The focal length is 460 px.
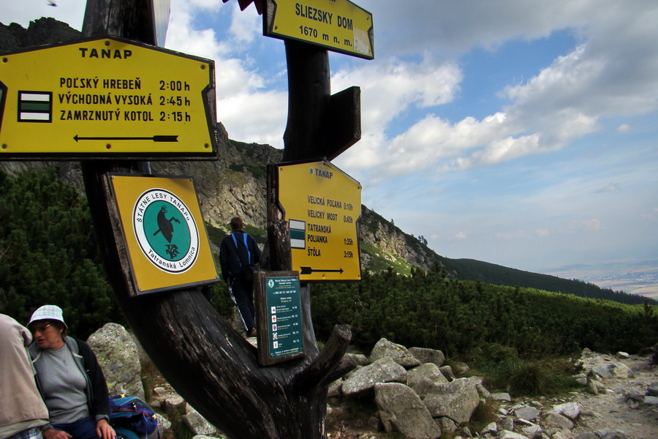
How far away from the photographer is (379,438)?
5.20 meters

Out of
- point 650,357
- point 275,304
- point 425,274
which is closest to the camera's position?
point 275,304

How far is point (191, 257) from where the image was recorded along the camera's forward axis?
198 centimetres

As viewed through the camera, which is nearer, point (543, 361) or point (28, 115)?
point (28, 115)

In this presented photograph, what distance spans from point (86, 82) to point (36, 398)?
2015 millimetres

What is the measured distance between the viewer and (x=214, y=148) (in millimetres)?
2000

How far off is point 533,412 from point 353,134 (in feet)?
16.8

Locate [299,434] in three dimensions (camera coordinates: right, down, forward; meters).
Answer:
(-0.13, 0.97, 2.06)

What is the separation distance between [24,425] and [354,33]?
3005 mm

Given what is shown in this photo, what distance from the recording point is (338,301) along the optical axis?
29.6 feet

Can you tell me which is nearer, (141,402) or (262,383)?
(262,383)

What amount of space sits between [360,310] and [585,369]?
13.9 feet

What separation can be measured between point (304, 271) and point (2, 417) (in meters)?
1.96

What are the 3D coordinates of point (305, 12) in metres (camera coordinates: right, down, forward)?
(-0.12, -1.11, 2.47)

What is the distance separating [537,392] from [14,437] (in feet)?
21.0

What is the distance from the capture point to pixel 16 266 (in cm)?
556

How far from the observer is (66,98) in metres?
1.81

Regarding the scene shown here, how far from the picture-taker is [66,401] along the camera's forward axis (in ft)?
9.43

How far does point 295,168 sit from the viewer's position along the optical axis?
2.35 meters

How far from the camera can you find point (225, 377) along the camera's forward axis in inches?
75.9

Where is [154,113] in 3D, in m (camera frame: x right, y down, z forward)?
(-0.73, -0.45, 1.92)

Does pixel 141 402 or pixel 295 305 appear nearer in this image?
pixel 295 305

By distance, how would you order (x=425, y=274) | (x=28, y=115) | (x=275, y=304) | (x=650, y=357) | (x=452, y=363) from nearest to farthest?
(x=28, y=115) → (x=275, y=304) → (x=452, y=363) → (x=650, y=357) → (x=425, y=274)
